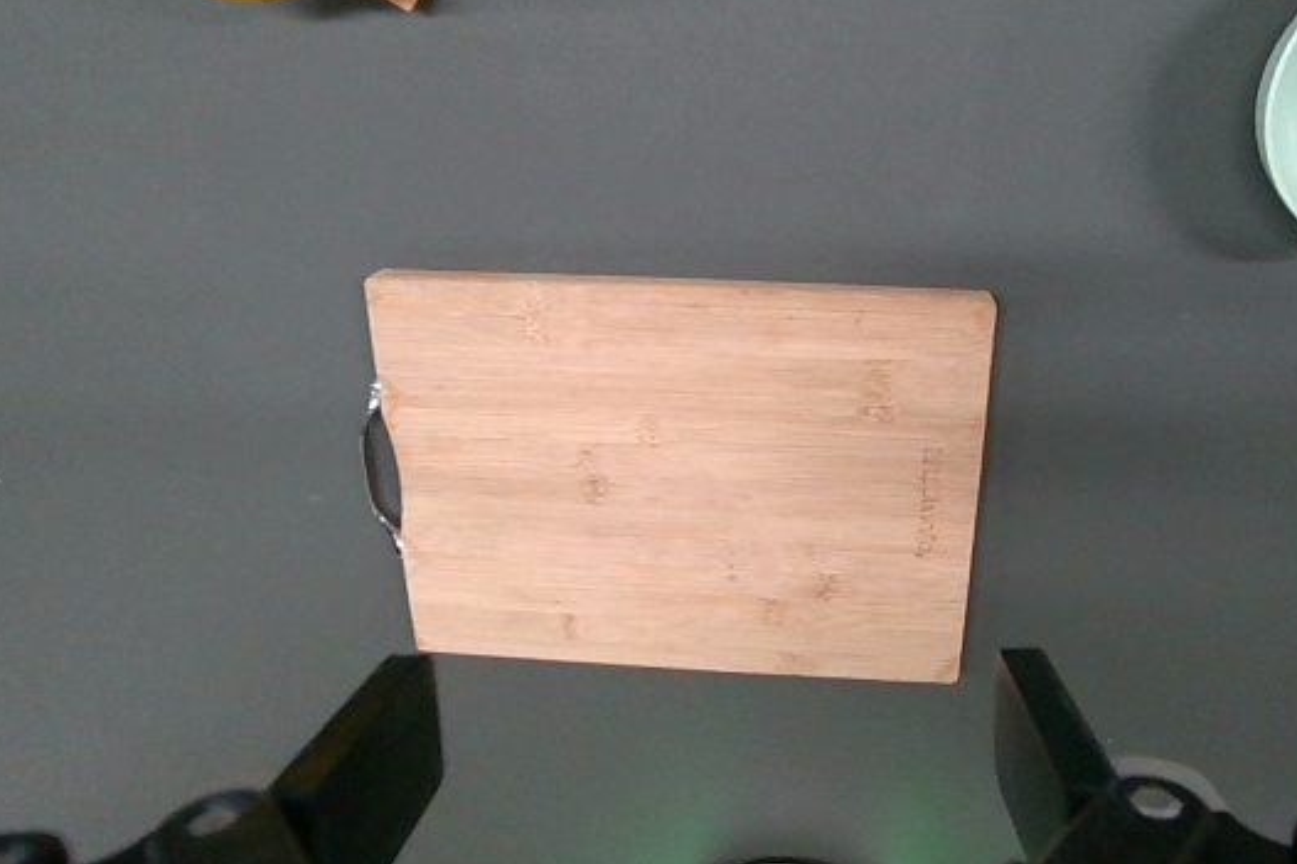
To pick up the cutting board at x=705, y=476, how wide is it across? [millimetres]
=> 325 millimetres
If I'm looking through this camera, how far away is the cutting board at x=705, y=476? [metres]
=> 0.527 metres
